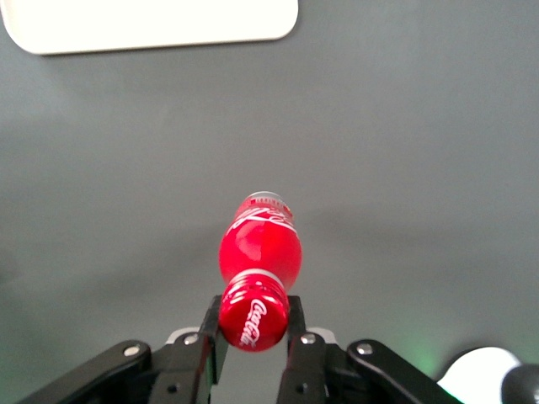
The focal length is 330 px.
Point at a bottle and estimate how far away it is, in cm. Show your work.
Location: (261, 247)
Edges: (221, 271), (298, 271)
Size in the image = 298 - 221 = 77 px
Physical size: about 4.3 cm
Depth = focal length * physical size / size in the image = 330 * 4.3 / 77 = 18.4 cm
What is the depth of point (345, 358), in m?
0.105
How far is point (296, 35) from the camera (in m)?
0.441
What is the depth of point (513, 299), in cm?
53.7
